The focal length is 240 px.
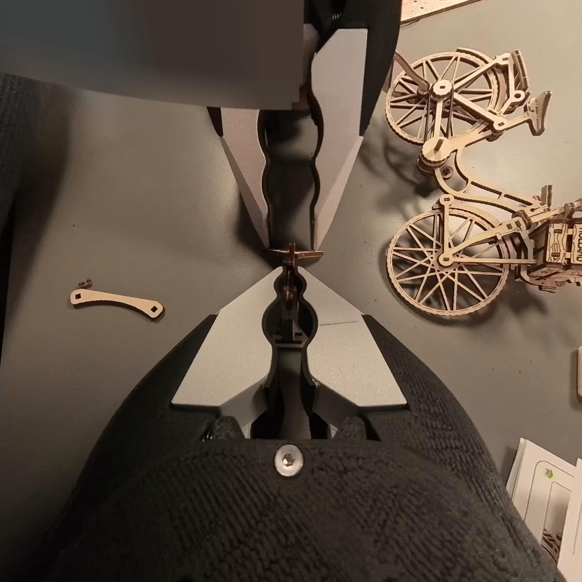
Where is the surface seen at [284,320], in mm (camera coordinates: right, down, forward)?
(-4, 18, 146)

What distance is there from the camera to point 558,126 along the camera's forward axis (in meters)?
0.197

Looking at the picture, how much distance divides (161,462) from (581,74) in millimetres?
397

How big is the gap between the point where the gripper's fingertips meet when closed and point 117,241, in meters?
0.117

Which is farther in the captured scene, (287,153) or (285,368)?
(287,153)

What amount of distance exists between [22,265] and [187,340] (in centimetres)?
15.7

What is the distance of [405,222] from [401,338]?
0.265 ft

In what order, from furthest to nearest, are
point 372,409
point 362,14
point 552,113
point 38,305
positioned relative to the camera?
point 552,113 > point 38,305 > point 362,14 > point 372,409

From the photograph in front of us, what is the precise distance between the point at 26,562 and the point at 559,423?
0.274 meters

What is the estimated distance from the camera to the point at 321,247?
16.3cm

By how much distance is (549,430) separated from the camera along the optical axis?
132mm

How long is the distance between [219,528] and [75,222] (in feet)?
0.666

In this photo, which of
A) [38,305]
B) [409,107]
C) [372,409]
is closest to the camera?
[372,409]

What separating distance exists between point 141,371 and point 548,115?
1.169 ft

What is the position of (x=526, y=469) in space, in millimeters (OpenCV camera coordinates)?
(115, 88, 120)

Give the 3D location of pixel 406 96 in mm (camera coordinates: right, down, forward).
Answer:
(80, -135, 169)

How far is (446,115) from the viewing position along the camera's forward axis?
16.2 centimetres

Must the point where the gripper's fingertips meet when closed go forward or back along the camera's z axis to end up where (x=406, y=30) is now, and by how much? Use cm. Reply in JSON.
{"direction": "forward", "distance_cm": 7.6}

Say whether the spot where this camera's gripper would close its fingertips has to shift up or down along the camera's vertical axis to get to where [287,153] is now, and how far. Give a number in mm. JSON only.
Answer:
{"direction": "up", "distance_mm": 91}

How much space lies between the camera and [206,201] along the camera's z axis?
6.80 inches

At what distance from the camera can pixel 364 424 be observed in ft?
0.199

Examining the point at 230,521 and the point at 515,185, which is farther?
the point at 515,185

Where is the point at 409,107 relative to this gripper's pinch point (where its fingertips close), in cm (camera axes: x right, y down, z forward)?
(8.2, -11.4, 1.6)

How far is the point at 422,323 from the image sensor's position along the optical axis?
14.9cm

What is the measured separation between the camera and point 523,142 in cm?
19.1

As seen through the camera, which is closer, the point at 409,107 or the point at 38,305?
the point at 38,305

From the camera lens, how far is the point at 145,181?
17.7 centimetres
